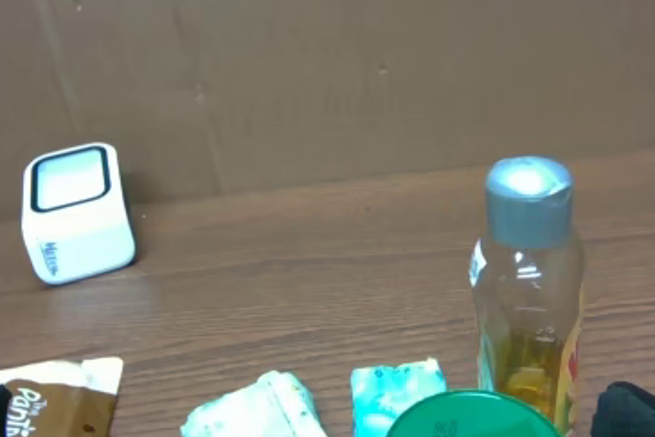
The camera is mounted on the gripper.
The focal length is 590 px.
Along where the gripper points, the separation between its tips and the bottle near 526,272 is 0.114 metres.
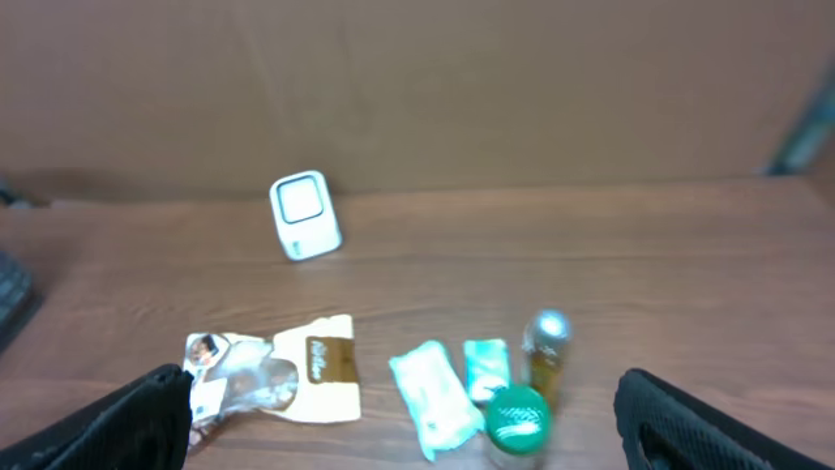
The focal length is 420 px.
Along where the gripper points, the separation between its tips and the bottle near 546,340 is 0.252 metres.
